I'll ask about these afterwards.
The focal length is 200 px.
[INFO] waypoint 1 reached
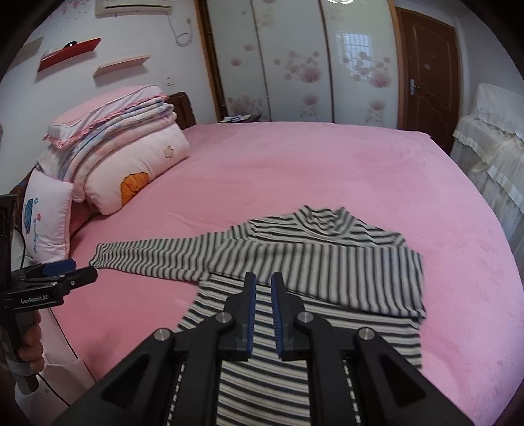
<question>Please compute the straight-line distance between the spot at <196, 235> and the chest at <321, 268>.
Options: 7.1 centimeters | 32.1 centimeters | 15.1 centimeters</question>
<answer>32.1 centimeters</answer>
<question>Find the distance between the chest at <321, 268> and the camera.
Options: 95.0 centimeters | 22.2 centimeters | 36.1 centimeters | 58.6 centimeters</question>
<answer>36.1 centimeters</answer>
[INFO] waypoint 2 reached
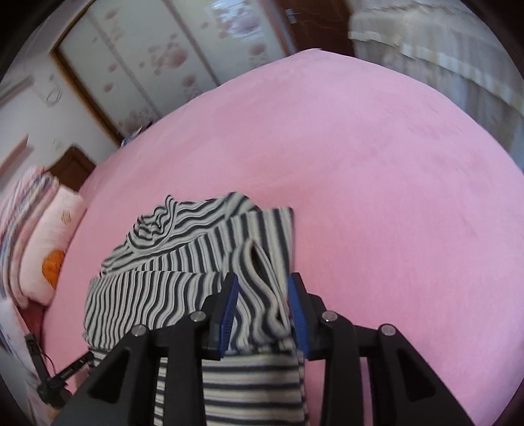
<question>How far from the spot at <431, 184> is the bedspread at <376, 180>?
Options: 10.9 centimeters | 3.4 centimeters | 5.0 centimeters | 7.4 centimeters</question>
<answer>7.4 centimeters</answer>
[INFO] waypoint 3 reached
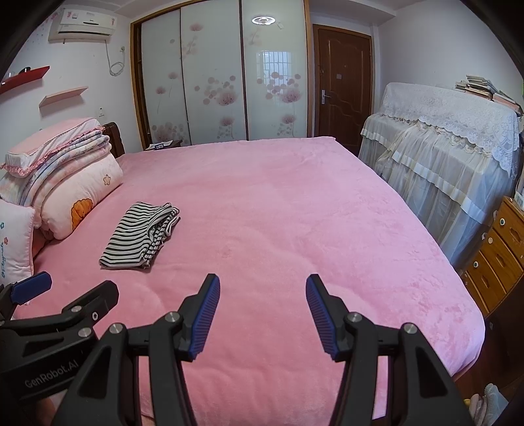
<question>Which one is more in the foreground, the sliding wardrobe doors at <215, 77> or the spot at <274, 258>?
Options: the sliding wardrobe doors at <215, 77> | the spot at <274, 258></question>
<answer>the spot at <274, 258></answer>
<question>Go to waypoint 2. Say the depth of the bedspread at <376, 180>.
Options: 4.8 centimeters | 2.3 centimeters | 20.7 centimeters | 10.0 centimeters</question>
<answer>20.7 centimeters</answer>
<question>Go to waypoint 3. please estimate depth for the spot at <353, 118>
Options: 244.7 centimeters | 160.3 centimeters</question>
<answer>244.7 centimeters</answer>
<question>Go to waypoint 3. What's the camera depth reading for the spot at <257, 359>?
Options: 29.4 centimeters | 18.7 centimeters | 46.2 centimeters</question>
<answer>29.4 centimeters</answer>
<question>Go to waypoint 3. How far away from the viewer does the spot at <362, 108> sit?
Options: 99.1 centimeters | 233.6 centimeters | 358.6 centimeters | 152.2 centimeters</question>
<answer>233.6 centimeters</answer>
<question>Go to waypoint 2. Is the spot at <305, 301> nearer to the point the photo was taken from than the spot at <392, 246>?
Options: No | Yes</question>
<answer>Yes</answer>
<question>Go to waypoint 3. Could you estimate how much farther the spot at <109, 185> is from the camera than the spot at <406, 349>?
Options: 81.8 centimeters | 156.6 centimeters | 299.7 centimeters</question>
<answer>81.8 centimeters</answer>
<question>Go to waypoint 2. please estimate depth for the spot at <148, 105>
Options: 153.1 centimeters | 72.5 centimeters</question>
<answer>153.1 centimeters</answer>
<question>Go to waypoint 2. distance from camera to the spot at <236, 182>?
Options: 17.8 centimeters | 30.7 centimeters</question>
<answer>30.7 centimeters</answer>
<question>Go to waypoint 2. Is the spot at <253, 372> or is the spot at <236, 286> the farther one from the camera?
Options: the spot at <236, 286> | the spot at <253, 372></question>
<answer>the spot at <253, 372></answer>
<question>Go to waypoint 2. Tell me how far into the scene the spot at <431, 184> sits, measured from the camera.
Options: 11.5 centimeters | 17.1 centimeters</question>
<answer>17.1 centimeters</answer>
